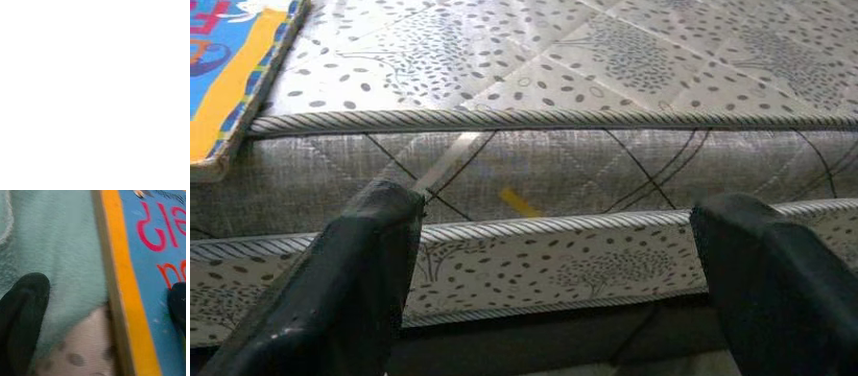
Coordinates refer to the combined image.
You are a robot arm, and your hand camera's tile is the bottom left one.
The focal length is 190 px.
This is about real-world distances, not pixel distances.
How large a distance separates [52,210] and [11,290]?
54mm

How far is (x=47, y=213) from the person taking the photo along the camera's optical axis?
0.105 m

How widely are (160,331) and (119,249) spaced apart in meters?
0.046

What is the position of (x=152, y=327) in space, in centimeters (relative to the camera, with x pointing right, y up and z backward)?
(2.9, -2.1, -9.2)

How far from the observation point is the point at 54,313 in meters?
0.092

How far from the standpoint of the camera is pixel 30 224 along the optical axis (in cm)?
9.9

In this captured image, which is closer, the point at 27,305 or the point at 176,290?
the point at 27,305

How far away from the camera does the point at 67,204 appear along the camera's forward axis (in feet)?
0.366

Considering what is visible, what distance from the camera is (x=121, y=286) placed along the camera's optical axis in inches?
3.67

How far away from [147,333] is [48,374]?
0.155ft

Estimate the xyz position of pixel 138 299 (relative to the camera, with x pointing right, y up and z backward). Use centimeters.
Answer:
(2.2, -0.8, -9.4)

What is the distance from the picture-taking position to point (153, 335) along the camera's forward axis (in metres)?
0.091

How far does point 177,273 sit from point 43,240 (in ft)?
0.262

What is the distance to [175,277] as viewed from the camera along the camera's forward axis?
0.113 meters

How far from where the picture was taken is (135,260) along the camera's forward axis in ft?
0.336

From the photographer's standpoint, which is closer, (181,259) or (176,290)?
(176,290)

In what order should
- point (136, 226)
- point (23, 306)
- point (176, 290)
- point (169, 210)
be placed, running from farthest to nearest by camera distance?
point (169, 210) → point (136, 226) → point (176, 290) → point (23, 306)
